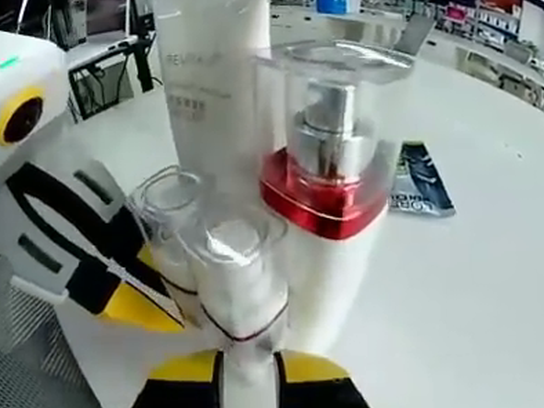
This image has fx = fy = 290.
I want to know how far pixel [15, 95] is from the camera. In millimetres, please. Roughly 65 millimetres.
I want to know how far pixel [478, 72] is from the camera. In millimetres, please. Roughly 2799 millimetres.
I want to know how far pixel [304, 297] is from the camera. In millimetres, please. Roughly 104 millimetres.
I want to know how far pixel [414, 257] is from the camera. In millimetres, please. Roughly 216 millimetres.
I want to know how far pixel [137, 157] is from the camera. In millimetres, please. Roughly 348 millimetres.
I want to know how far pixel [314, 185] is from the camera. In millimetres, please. Roughly 78 millimetres.
